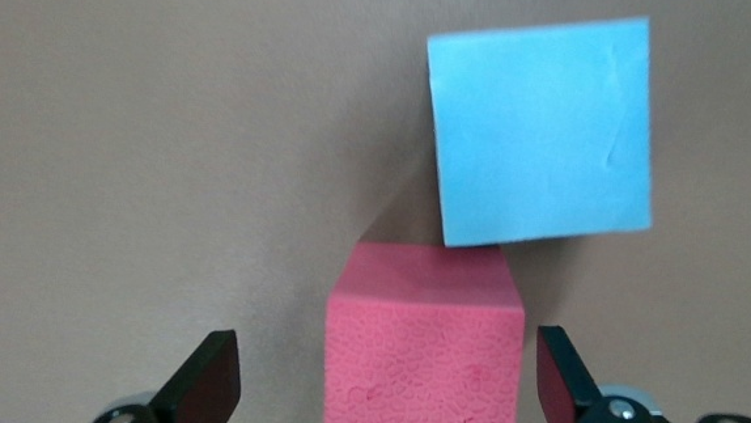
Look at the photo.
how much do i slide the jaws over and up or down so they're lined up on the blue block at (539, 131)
0.043 metres right and 0.068 metres up, roughly.
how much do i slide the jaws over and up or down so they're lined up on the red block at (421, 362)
0.011 metres right and 0.003 metres down, roughly.
